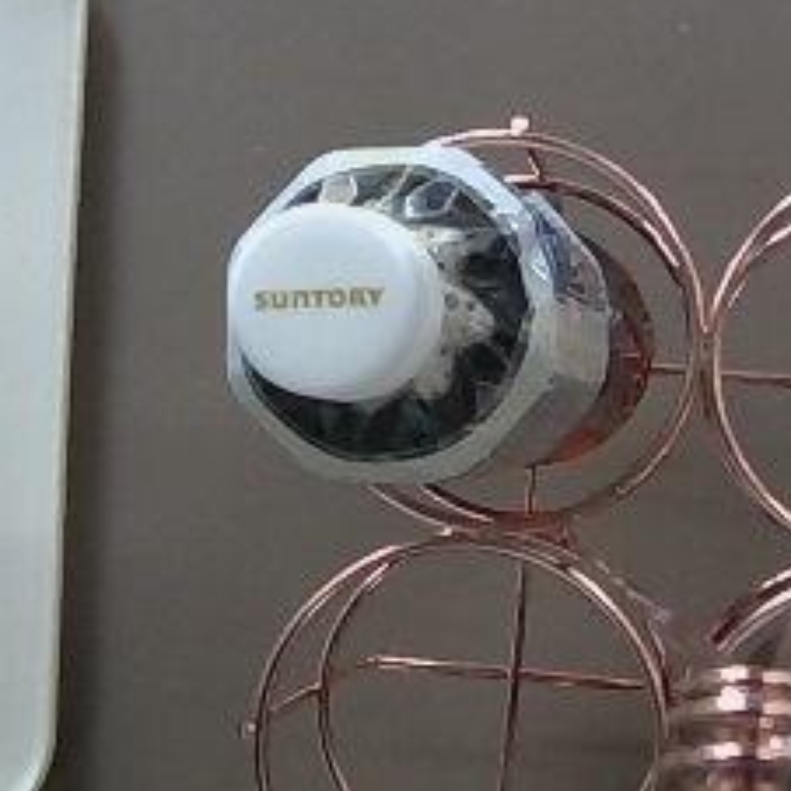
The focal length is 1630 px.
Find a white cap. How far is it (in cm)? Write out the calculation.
Pixel: (327, 288)
Opposite edges: (229, 302), (442, 302)
Span in pixels = 442 - 229 = 213 px
True span ~ 3.6 cm
Distance = focal length * true span / span in pixels = 1630 * 3.6 / 213 = 27.5 cm
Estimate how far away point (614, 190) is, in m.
0.534
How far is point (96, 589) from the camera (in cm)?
51.7
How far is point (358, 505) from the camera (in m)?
0.520
